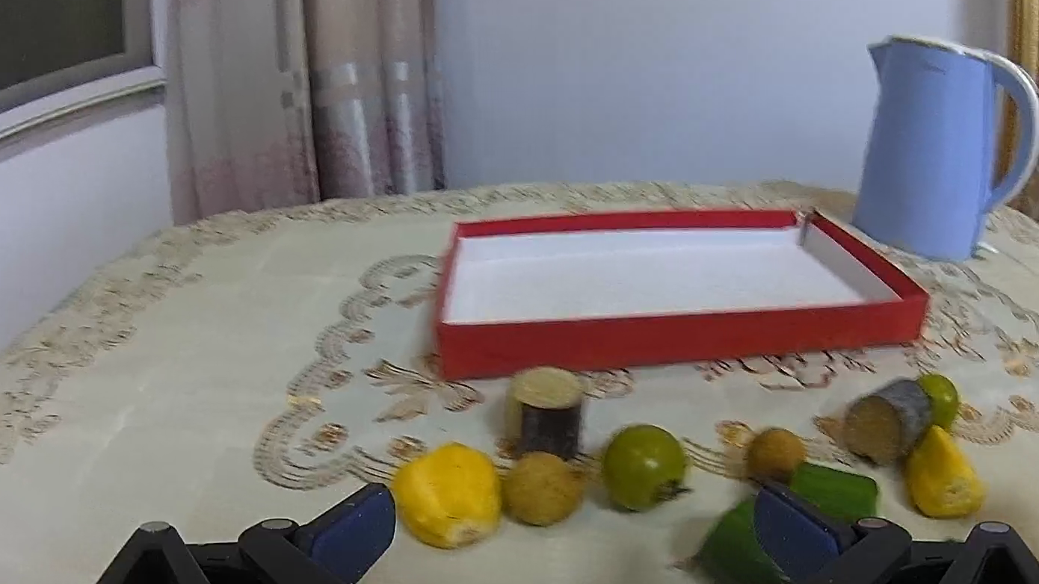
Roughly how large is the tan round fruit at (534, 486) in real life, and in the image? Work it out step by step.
Real size ≈ 3.0 cm
Edge pixels: (509, 472), (574, 509)
Apparent size = √((574 − 509)² + (509 − 472)²) = 75 px
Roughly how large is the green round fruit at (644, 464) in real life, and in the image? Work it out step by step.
Real size ≈ 3.5 cm
Edge pixels: (604, 484), (682, 446)
Apparent size = √((682 − 604)² + (484 − 446)²) = 87 px
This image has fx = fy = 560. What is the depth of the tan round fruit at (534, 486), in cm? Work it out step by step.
Distance = focal length × real size / apparent size = 560 × 3.0 / 75 = 22.4 cm
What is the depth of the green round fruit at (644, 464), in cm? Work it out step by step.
Distance = focal length × real size / apparent size = 560 × 3.5 / 87 = 22.5 cm
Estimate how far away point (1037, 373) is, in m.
0.304
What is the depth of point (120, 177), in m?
0.697
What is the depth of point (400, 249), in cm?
48.7
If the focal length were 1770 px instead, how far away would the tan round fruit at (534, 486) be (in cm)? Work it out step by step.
Distance = focal length × real size / apparent size = 1770 × 3.0 / 75 = 70.8 cm
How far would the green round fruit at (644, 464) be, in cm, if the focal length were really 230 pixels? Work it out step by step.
Distance = focal length × real size / apparent size = 230 × 3.5 / 87 = 9.3 cm
